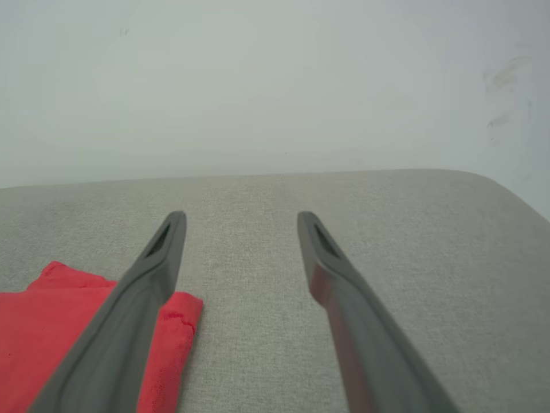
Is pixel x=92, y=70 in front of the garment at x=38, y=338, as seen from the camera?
no
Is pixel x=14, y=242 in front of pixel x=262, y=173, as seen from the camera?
yes
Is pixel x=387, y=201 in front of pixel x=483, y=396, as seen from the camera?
no
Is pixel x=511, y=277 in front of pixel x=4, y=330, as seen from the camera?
no
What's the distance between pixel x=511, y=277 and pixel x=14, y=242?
roughly 614 mm
